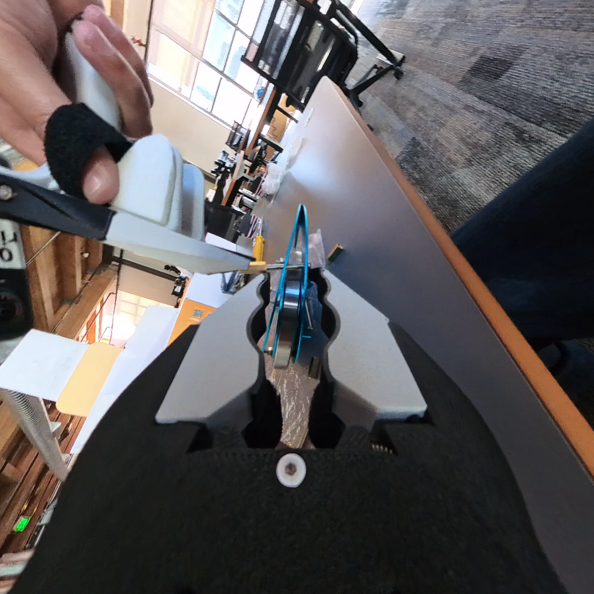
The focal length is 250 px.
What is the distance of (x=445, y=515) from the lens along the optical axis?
4.4 centimetres

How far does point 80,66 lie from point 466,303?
0.217 metres

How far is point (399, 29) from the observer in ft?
6.777

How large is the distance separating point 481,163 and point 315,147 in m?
0.996

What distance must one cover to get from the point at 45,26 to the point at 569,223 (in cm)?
35.6

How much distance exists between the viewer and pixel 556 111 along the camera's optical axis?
819mm

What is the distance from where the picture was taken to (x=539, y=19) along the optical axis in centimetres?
98.5

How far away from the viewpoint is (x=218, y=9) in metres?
4.283

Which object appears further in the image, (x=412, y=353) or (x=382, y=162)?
(x=382, y=162)

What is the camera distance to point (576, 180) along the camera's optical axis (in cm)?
21.1

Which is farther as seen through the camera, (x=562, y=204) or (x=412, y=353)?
(x=562, y=204)

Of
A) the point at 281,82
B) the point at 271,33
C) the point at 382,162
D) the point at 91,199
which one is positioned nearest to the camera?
the point at 91,199

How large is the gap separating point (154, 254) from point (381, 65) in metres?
2.775

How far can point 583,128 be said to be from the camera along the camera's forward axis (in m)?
0.232

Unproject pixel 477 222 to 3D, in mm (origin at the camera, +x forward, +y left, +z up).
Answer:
(278, -202, 83)

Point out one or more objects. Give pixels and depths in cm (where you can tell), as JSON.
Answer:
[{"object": "blue round plate assembly", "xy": [289, 308], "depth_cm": 12.8}, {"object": "standoff", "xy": [257, 266], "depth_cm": 14.1}, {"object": "grey table", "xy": [385, 257], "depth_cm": 16.0}, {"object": "clear bag", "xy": [316, 241]}, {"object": "navy chair", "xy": [530, 241], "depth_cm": 23.0}]

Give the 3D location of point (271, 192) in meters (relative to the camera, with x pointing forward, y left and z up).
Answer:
(0.481, 0.049, 0.201)

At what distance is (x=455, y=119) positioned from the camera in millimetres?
1191
